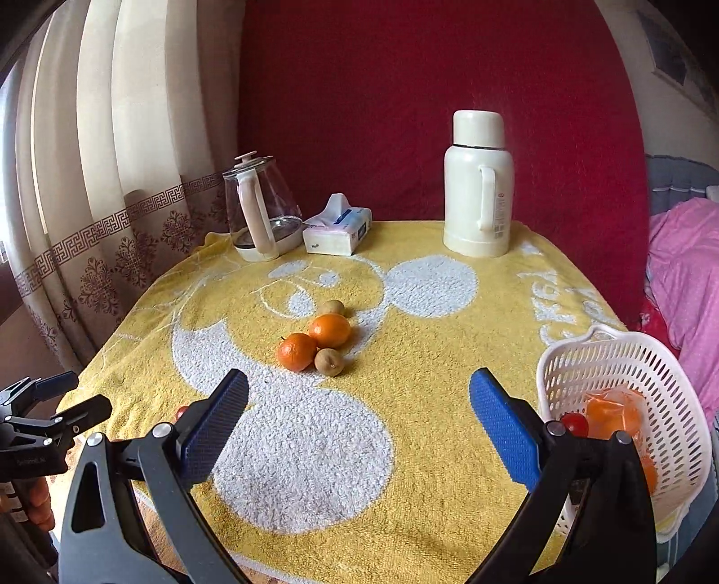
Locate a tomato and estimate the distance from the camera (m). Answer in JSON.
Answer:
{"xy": [574, 423], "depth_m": 0.145}

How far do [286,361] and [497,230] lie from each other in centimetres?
37.4

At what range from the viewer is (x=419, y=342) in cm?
28.7

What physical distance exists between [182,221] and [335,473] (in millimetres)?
849

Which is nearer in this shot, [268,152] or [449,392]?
[449,392]

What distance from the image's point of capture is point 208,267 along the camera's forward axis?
517mm

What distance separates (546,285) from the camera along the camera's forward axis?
1.093 ft

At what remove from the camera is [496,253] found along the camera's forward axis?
16.62 inches

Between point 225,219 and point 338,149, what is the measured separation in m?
0.51

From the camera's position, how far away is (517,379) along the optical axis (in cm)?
22.3

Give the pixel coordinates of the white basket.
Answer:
(674, 404)

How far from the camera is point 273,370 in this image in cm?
27.5

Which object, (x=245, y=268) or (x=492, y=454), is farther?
(x=245, y=268)

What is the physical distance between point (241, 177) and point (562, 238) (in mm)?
1003

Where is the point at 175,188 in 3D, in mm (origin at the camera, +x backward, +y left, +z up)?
(-677, 560, 330)

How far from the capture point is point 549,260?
391mm

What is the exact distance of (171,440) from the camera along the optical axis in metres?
0.06

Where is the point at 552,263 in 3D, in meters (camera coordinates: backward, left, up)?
(-0.383, -0.334, 0.052)

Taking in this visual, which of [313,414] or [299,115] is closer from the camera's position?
[313,414]
